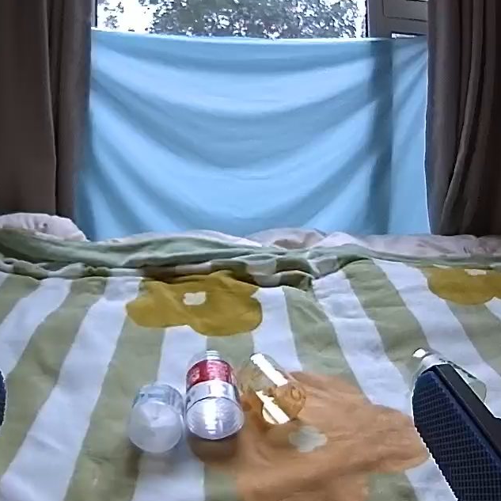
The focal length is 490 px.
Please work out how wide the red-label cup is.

6.3 cm, roughly.

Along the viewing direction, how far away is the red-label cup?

Depth: 51.2 cm.

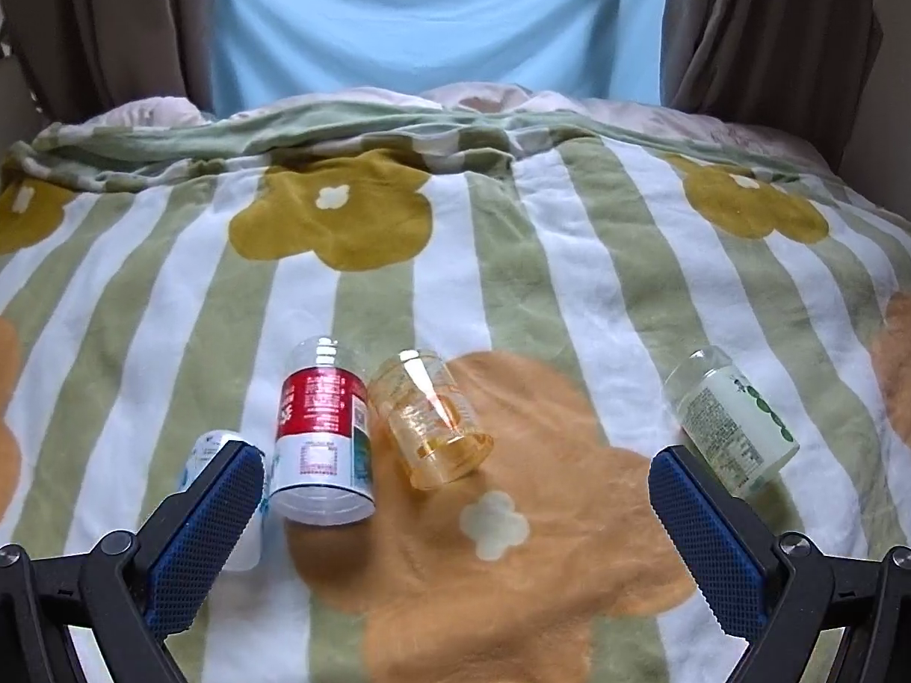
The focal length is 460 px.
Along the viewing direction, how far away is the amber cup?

Depth: 28.5 cm.

